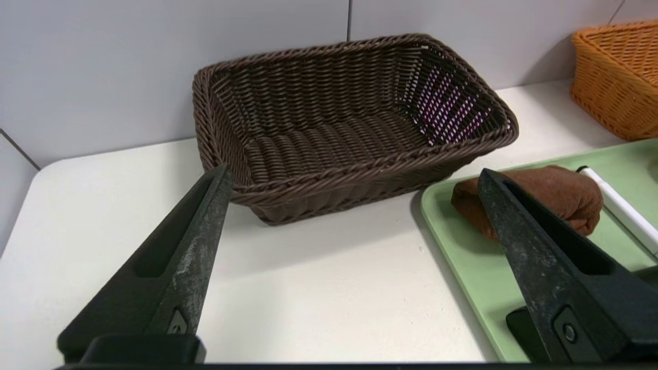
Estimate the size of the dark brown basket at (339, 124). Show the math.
Actual size ≈ 29.4 cm
Edges: (200, 153), (495, 94)
Apparent size = √((495 − 200)² + (153 − 94)²) = 301 px
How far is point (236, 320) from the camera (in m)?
0.292
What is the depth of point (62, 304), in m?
0.299
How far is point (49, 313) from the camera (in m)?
0.294
